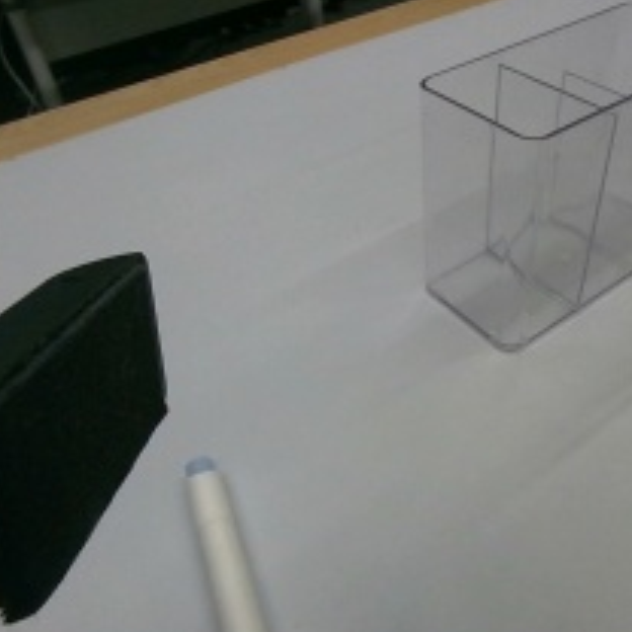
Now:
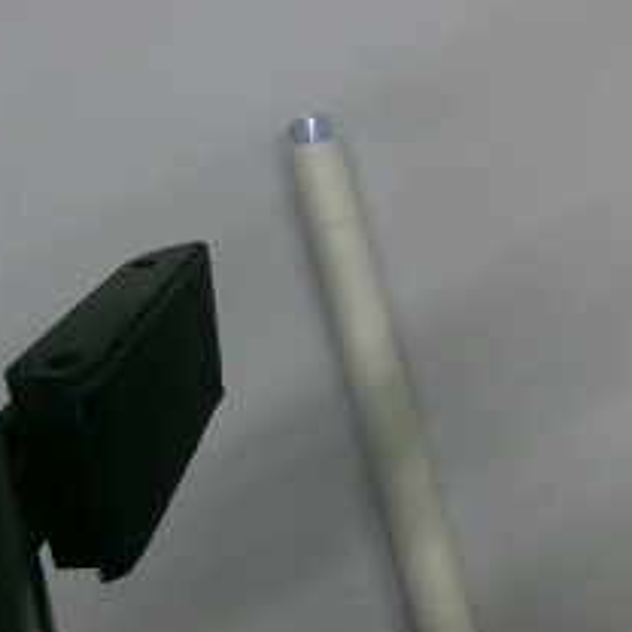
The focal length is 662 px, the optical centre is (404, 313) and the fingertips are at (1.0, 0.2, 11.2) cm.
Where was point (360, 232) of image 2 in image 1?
[231, 526]
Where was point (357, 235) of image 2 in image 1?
[228, 528]
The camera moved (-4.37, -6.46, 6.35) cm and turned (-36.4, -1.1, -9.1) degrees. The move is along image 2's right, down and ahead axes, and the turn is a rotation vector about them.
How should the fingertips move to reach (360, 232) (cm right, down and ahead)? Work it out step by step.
In image 1: (231, 526)
Lens distortion: small
With the camera's turn undone = (231, 526) rotated by (36.4, 1.1, 9.1) degrees = (245, 62)
Disparity in y = 62 - 232 = -170 px
Pixels from centre = 62 - 313 = -251 px
Depth = (focal length · move down - pixels from centre · move ahead) / disparity = (662 · (-6.46) - (-251) · 6.35) / (-170) = (-4276.52 - (-1593.85)) / (-170) = -2682.67 / (-170) = 15.8 cm
Right of the camera = (x - centre x) · depth / focal length = (360 - 404) · 15.8 / 662 = -1.1 cm
Down from the camera = (y - centre y) · depth / focal length = (232 - 313) · 15.8 / 662 = -1.9 cm
Offset = (right, down, depth) - fingertips = (-1.1, -1.9, 15.8) - (1.0, 0.2, 11.2) = (-2.1, -2.1, 4.6) cm
Would the fingertips close on that exact spot? no
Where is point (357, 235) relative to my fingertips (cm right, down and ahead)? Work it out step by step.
In image 1: (228, 528)
Lens distortion: small
With the camera's turn undone = (228, 528) rotated by (36.4, 1.1, 9.1) degrees = (242, 64)
Disparity in y = 64 - 235 = -171 px
Pixels from centre = 64 - 313 = -249 px
Depth = (focal length · move down - pixels from centre · move ahead) / disparity = (662 · (-6.46) - (-249) · 6.35) / (-171) = (-4276.52 - (-1581.15)) / (-171) = -2695.37 / (-171) = 15.8 cm
Right of the camera = (x - centre x) · depth / focal length = (357 - 404) · 15.8 / 662 = -1.1 cm
Down from the camera = (y - centre y) · depth / focal length = (235 - 313) · 15.8 / 662 = -1.9 cm
Offset = (right, down, depth) - fingertips = (-1.1, -1.9, 15.8) - (1.0, 0.2, 11.2) = (-2.1, -2.1, 4.6) cm
Would the fingertips close on that exact spot? no
